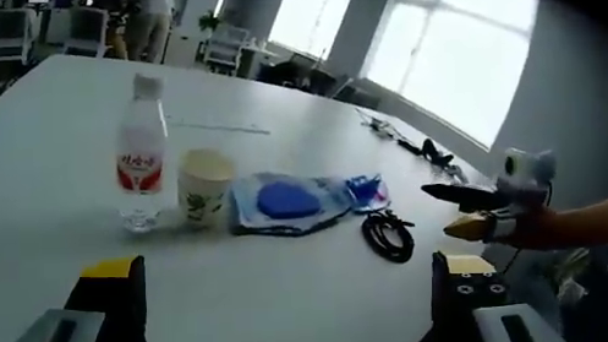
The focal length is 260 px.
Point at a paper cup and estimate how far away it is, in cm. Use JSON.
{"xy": [204, 185], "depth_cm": 27.0}
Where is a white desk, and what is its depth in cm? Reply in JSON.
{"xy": [231, 336], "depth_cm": 18.7}
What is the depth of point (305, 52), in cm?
364.8
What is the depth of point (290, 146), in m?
0.646
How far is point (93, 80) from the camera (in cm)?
59.9
